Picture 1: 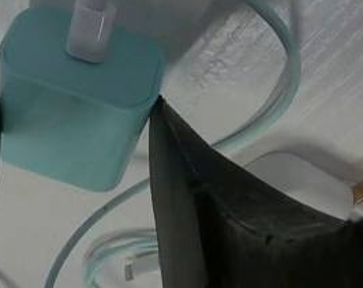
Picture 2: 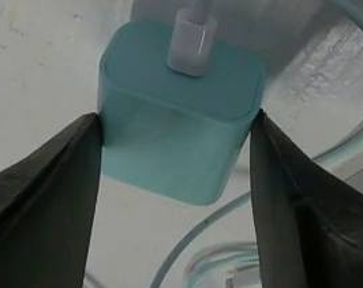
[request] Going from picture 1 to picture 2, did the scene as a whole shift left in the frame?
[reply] no
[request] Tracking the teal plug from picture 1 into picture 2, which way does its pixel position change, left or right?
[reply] right
